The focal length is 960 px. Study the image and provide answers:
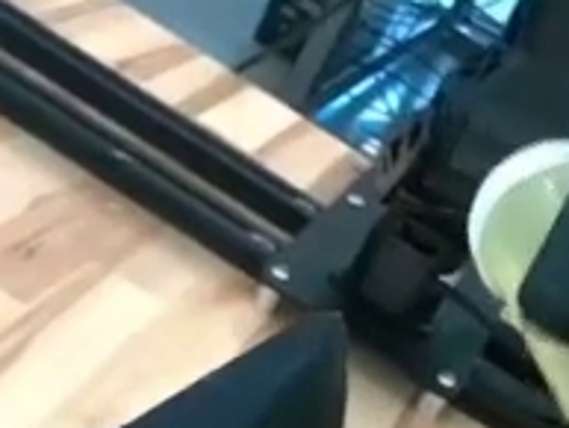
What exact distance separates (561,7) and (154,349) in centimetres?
25.5

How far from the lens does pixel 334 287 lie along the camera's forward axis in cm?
53.5

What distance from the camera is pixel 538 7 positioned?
43.8 centimetres

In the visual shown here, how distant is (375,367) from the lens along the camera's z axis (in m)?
0.53

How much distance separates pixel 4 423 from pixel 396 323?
0.674 ft

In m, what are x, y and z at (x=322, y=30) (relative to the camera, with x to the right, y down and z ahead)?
(0.081, -0.354, 1.868)

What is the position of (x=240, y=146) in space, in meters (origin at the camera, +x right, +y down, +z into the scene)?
(-0.026, -0.045, 0.655)

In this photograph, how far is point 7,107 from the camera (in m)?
0.59

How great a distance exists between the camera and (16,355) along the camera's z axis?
454 millimetres

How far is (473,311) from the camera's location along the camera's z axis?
22.16 inches

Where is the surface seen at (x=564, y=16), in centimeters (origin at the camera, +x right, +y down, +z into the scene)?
(13.3, -9.4, 43.7)

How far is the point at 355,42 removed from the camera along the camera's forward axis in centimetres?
208.6

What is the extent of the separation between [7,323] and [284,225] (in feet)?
0.58

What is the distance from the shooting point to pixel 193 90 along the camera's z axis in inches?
27.25

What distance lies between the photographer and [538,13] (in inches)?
17.29
